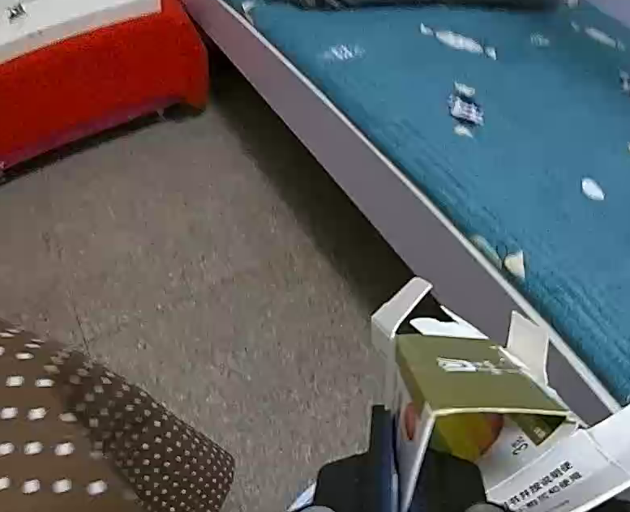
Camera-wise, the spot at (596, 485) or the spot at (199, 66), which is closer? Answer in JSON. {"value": "spot at (596, 485)"}
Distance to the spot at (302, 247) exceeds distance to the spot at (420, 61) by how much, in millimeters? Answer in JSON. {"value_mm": 242}
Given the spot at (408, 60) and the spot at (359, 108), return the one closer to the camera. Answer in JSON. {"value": "spot at (359, 108)"}
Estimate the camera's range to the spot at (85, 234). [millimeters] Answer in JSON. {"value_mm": 1107}
